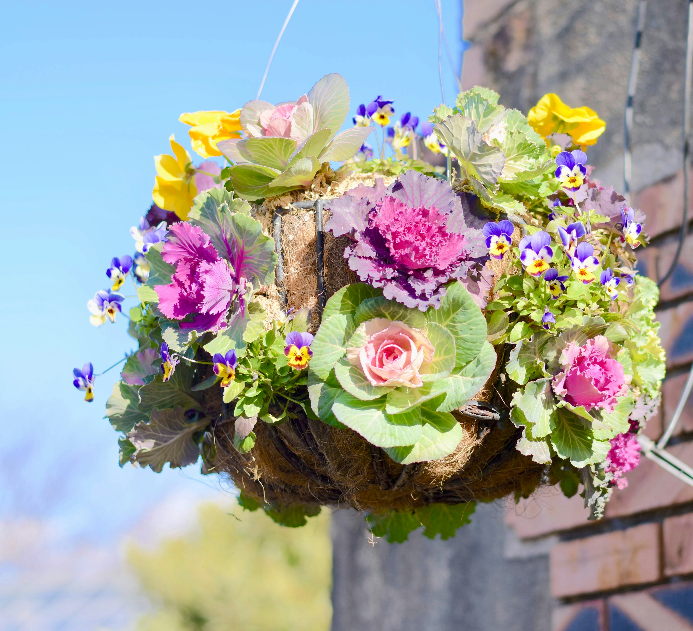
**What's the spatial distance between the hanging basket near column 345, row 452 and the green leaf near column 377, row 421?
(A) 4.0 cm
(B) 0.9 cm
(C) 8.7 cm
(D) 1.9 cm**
(C) 8.7 cm

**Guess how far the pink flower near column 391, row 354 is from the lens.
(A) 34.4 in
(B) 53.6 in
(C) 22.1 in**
(A) 34.4 in

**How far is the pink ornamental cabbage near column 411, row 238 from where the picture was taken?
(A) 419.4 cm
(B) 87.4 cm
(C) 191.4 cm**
(B) 87.4 cm

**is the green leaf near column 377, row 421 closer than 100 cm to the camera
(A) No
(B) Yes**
(B) Yes

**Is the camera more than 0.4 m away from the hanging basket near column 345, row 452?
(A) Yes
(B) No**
(A) Yes

